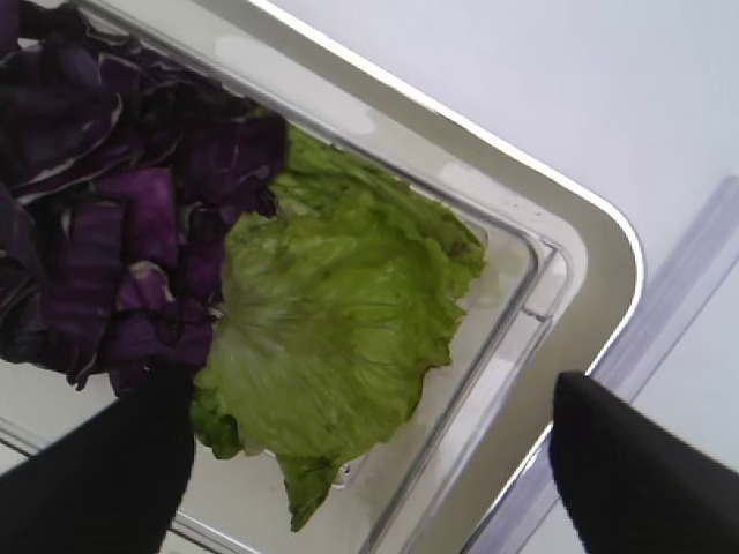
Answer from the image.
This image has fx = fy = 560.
gap fingertips the lettuce (centimeters) = 6
